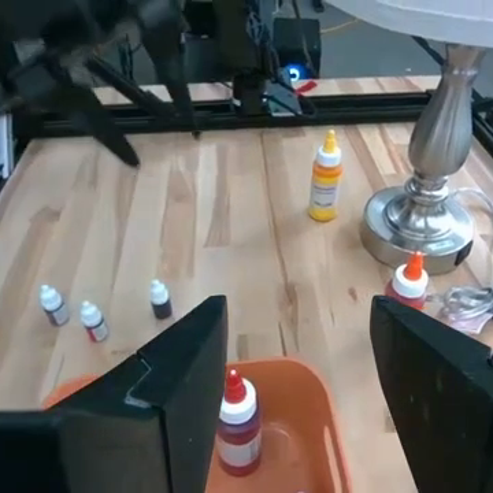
Which way should the gripper move sideways to get away from the red bottle at <407, 286>, left or right?
Left
If the red bottle at <407, 286> marks the destination, how far should the yellow-capped bottle at <327, 163> travel left/right, up/down and forward/back as the camera sees it? (in centimetres) No need to be exact.
5 cm right, 13 cm down, 15 cm back
